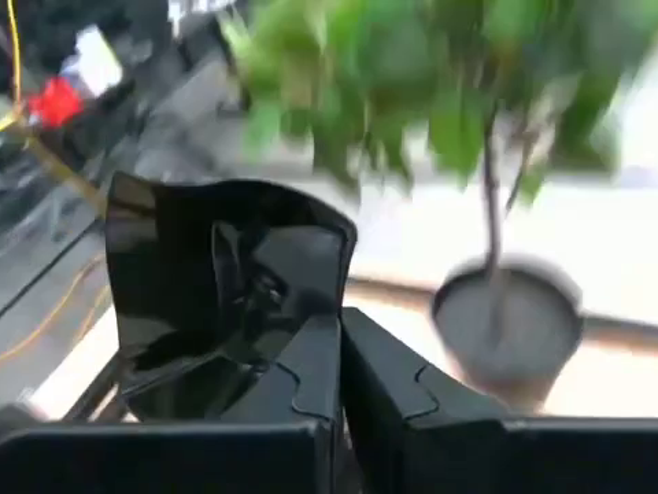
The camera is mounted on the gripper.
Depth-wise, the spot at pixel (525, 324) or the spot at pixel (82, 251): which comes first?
spot at pixel (525, 324)
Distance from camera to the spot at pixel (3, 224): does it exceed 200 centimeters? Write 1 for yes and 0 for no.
1
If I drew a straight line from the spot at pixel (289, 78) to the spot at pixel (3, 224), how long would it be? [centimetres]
340.0
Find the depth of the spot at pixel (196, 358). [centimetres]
13.8
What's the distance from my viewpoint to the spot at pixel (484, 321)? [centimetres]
39.9
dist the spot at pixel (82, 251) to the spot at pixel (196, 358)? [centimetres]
295.3
